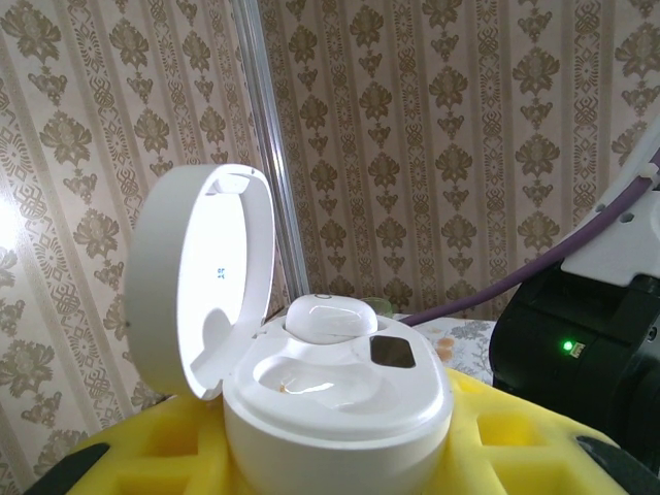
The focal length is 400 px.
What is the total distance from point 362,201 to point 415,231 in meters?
0.13

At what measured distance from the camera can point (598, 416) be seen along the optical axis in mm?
170

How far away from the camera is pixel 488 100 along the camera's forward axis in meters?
0.69

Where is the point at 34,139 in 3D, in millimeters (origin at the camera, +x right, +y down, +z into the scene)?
(-388, -141, 516)

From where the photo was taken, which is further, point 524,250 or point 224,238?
point 524,250

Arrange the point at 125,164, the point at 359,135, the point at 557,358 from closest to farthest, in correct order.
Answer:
the point at 557,358
the point at 125,164
the point at 359,135

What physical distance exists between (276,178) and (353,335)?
0.86 metres

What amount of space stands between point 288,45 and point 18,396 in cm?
75.6

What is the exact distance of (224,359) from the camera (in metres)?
0.08

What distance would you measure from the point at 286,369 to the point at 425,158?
750 millimetres

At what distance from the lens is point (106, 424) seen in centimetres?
59.5

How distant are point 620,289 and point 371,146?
26.45 inches

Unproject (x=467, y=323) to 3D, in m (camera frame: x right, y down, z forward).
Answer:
(0.253, 0.142, 0.756)

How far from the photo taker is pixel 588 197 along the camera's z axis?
66.8 centimetres

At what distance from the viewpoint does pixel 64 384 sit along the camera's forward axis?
0.55 m

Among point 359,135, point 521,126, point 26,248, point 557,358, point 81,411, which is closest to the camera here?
point 557,358

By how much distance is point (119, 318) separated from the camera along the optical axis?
2.020 ft

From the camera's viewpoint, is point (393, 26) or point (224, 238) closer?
point (224, 238)

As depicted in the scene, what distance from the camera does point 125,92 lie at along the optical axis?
626 millimetres

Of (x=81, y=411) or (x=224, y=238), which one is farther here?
(x=81, y=411)

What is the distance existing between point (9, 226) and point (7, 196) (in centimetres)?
3.7

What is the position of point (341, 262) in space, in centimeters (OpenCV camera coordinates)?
(1.9, 3.3, 93.9)

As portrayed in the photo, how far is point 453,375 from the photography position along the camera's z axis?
8.0 cm
